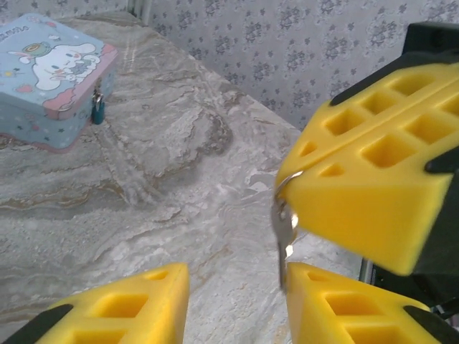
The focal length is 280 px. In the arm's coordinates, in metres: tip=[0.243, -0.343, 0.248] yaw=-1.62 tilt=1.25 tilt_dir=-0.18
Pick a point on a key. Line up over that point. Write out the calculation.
Key: at (283, 232)
Where the gripper would land: below the image
Gap right in the image ≈ 0.007 m
Gap up in the image ≈ 0.007 m
Image right, in the arm's axes = (cos(yaw), sin(yaw)) = (cos(-1.62), sin(-1.62)) = (-0.049, -0.999)
Image up, in the arm's axes = (-sin(yaw), cos(yaw)) = (0.999, -0.049)
Move = gap right * image right + gap up * image up = 0.007 * (-0.049, -0.999) + 0.007 * (0.999, -0.049) = (0.007, -0.007) m
Goal = tip + move = (0.243, -0.343) + (0.007, -0.007) = (0.250, -0.350) m
Distance to move = sqrt(0.007^2 + (-0.007)^2) = 0.010 m
Lined up already (within 0.02 m)? 0.010 < 0.02, so yes
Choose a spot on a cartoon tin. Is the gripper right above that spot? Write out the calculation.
Cartoon tin: at (50, 72)
Where the gripper would land: below the image
Gap right in the image ≈ -0.187 m
Gap up in the image ≈ 0.281 m
Image right, in the arm's axes = (cos(yaw), sin(yaw)) = (cos(-1.62), sin(-1.62)) = (-0.049, -0.999)
Image up, in the arm's axes = (-sin(yaw), cos(yaw)) = (0.999, -0.049)
Move = gap right * image right + gap up * image up = -0.187 * (-0.049, -0.999) + 0.281 * (0.999, -0.049) = (0.290, 0.173) m
Goal = tip + move = (0.243, -0.343) + (0.290, 0.173) = (0.533, -0.170) m
Distance to move = sqrt(0.290^2 + 0.173^2) = 0.338 m
Lined up (within 0.02 m)? 0.338 >= 0.02, so no
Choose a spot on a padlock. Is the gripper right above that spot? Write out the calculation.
Padlock: at (98, 109)
Where the gripper would land: below the image
Gap right in the image ≈ -0.135 m
Gap up in the image ≈ 0.302 m
Image right, in the arm's axes = (cos(yaw), sin(yaw)) = (cos(-1.62), sin(-1.62)) = (-0.049, -0.999)
Image up, in the arm's axes = (-sin(yaw), cos(yaw)) = (0.999, -0.049)
Move = gap right * image right + gap up * image up = -0.135 * (-0.049, -0.999) + 0.302 * (0.999, -0.049) = (0.308, 0.120) m
Goal = tip + move = (0.243, -0.343) + (0.308, 0.120) = (0.551, -0.223) m
Distance to move = sqrt(0.308^2 + 0.120^2) = 0.331 m
Lined up (within 0.02 m)? 0.331 >= 0.02, so no
